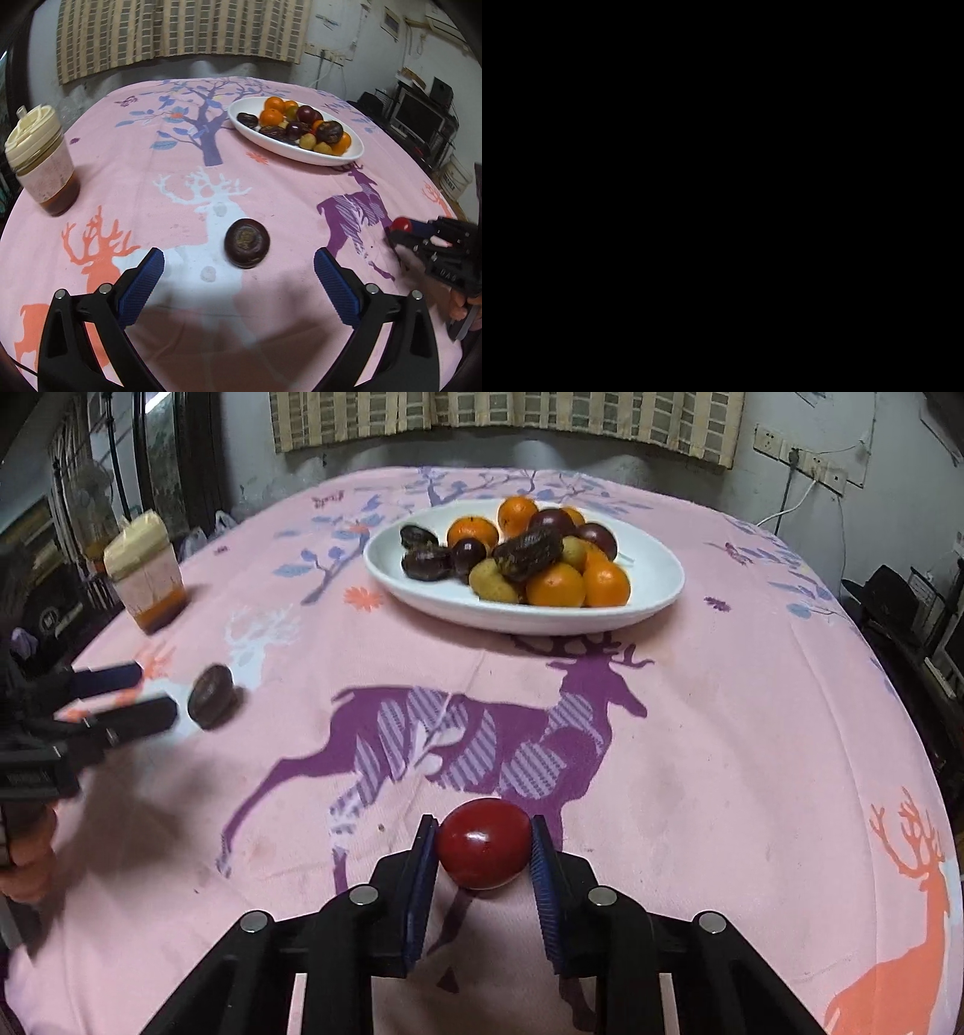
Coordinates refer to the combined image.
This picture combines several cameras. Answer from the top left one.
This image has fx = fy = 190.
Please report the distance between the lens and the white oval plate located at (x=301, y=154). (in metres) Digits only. 0.218
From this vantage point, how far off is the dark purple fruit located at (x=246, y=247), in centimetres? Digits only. 13.8
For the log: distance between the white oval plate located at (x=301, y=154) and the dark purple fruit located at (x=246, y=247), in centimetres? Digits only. 14.2
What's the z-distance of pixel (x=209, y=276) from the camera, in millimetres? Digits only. 136
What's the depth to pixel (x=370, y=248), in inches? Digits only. 6.5
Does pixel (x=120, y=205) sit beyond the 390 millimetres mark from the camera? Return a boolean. false
